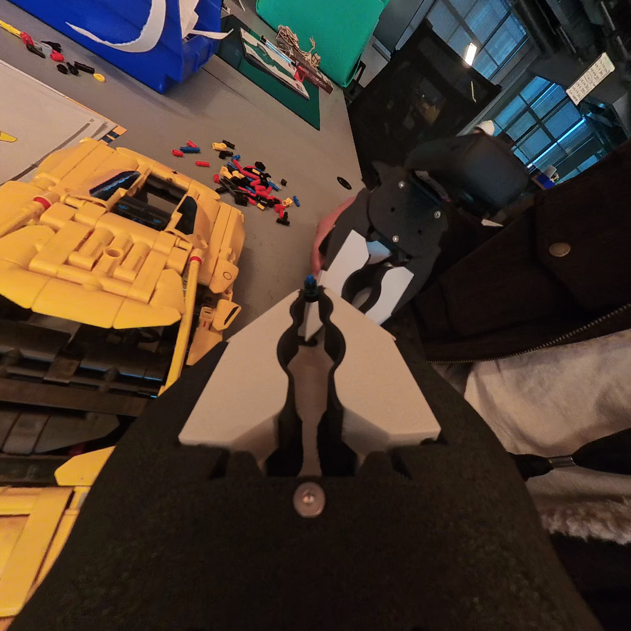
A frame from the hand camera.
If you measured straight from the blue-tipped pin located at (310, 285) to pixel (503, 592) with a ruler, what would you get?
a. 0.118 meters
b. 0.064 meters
a
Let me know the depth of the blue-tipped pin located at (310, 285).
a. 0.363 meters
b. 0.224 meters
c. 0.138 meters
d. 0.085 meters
c
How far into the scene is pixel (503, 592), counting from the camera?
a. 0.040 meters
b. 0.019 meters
a
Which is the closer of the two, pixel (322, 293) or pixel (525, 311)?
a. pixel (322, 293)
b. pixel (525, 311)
a
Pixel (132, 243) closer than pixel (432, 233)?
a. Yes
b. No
a
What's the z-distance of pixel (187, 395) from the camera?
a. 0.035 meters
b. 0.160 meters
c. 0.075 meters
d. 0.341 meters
c
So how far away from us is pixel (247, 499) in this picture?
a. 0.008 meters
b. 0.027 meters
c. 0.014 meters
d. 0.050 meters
d
